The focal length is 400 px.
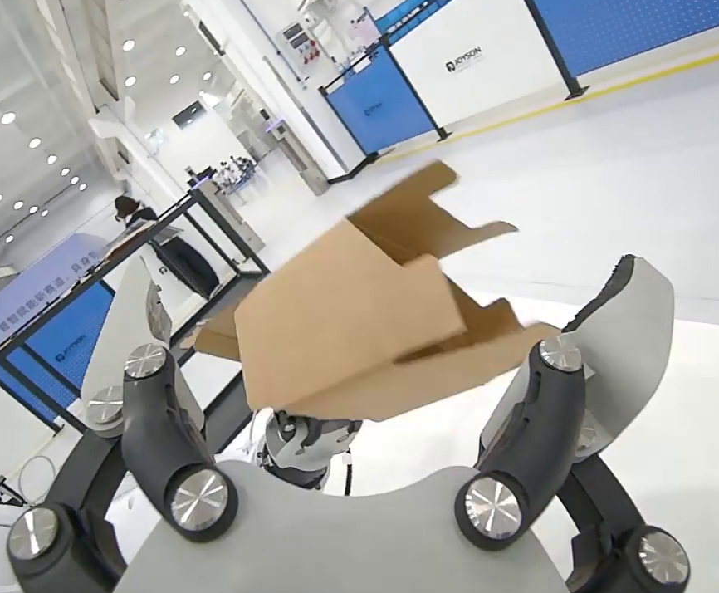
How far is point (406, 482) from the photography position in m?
0.498

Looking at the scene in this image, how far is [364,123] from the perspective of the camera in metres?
4.292

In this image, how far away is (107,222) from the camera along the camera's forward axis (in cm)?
513.2

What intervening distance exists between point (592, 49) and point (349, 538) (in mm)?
3200

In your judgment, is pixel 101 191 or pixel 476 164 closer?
pixel 476 164

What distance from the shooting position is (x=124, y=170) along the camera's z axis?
536.5cm

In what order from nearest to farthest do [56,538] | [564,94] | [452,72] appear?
[56,538] → [564,94] → [452,72]

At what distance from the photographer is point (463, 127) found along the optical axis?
3664mm

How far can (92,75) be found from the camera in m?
4.657

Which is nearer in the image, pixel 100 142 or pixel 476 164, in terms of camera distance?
pixel 476 164

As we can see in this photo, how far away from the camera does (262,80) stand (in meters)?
3.902

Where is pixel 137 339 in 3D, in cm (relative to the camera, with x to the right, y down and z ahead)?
(-5.4, 1.0, 9.8)

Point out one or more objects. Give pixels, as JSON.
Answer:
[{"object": "carton", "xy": [349, 321]}]

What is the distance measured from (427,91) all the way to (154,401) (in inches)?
157.60

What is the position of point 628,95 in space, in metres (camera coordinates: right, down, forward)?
(1.579, -1.157, 2.119)

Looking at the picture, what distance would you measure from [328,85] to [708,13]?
132.19 inches

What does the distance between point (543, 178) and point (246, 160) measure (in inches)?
165.04

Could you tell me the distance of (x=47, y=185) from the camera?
5.161 meters
